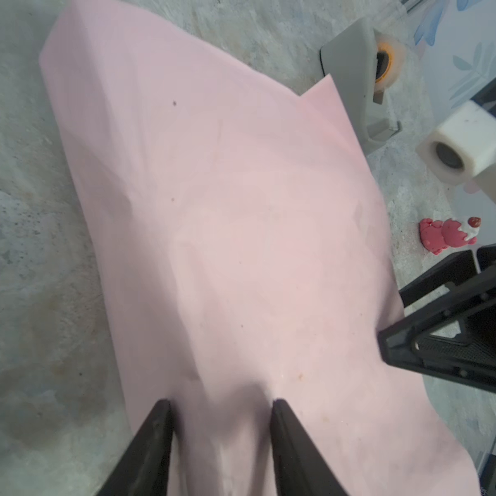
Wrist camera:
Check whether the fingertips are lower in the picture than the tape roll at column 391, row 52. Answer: yes
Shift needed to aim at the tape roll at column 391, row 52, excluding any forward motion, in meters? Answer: 0.163 m right and 0.128 m up
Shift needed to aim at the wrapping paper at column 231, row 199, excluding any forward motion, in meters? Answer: 0.002 m right and 0.058 m up
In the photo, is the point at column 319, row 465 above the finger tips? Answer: no
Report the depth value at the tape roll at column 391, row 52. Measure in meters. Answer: 0.271 m
